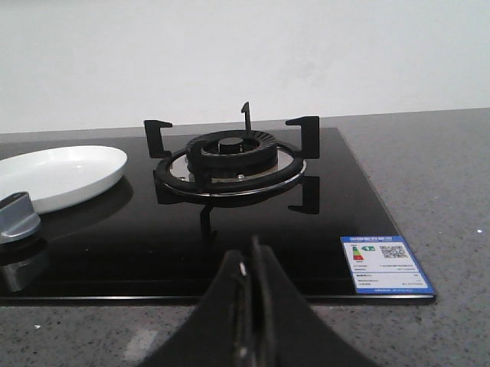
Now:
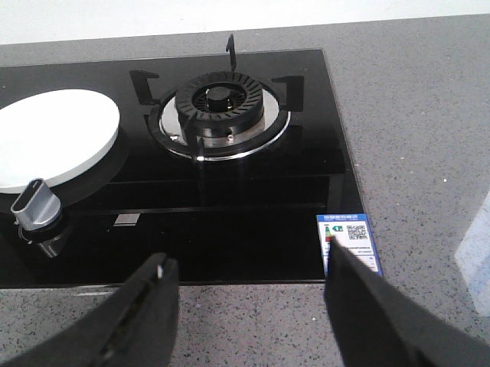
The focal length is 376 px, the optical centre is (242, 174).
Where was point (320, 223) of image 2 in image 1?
[345, 244]
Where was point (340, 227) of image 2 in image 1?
[371, 247]
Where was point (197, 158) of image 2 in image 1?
[202, 194]
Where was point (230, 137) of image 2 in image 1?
[241, 176]
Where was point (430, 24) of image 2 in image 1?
[443, 114]
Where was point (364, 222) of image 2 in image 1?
[401, 243]
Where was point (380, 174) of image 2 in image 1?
[414, 209]
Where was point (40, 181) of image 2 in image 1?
[23, 193]
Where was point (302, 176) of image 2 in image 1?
[321, 207]
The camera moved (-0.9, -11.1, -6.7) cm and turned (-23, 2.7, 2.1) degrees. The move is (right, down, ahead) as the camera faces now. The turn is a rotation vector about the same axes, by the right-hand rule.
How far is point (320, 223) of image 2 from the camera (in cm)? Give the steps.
In image 1: (345, 244)
Lens distortion: small
Without the rotation = (345, 244) rotated by (23, -2.7, -2.1) degrees = (326, 87)
Parallax in y = 87 - 223 = -136 px
Pixels from centre = 87 - 174 = -87 px
Depth = (focal length · move down - pixels from centre · move ahead) / parallax = (376 · (-11.1) - (-87) · (-6.7)) / (-136) = (-4173.6 - 582.9) / (-136) = -4756.5 / (-136) = 35.0 cm
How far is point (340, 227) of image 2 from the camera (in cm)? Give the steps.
In image 1: (371, 247)
Lens distortion: small
Without the rotation = (371, 247) rotated by (23, -2.7, -2.1) degrees = (352, 90)
Parallax in y = 90 - 227 = -137 px
Pixels from centre = 90 - 174 = -84 px
Depth = (focal length · move down - pixels from centre · move ahead) / parallax = (376 · (-11.1) - (-84) · (-6.7)) / (-137) = (-4173.6 - 562.8) / (-137) = -4736.4 / (-137) = 34.6 cm
